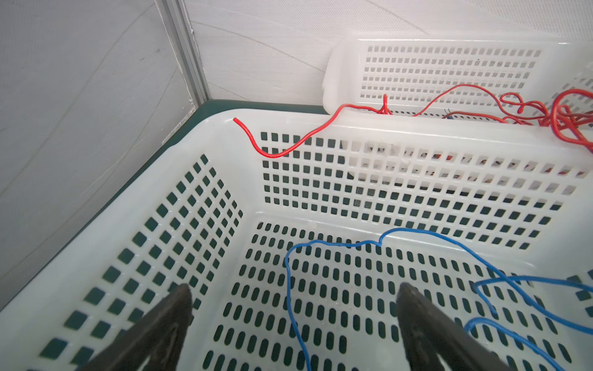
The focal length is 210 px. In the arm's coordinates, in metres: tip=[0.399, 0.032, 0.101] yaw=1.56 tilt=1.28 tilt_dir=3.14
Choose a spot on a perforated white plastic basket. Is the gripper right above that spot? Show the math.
Perforated white plastic basket: at (207, 220)
Where the gripper would land: (295, 344)
Error right in the picture ≈ -0.074 m
Error up in the picture ≈ 0.075 m
Picture right, in the arm's axes = (cos(yaw), sin(yaw)) = (cos(1.56), sin(1.56)) = (0.011, 1.000)
Picture up, in the arm's axes = (-sin(yaw), cos(yaw)) = (-1.000, 0.011)
Move = error right × picture right + error up × picture up = -0.074 × (0.011, 1.000) + 0.075 × (-1.000, 0.011) = (-0.076, -0.073) m
New position = tip + move = (0.399, 0.032) + (-0.076, -0.073) = (0.323, -0.041) m
Distance to move = √((-0.076)² + (-0.073)²) = 0.105 m
Lined up (within 0.02 m)? 0.105 ≥ 0.02, so no
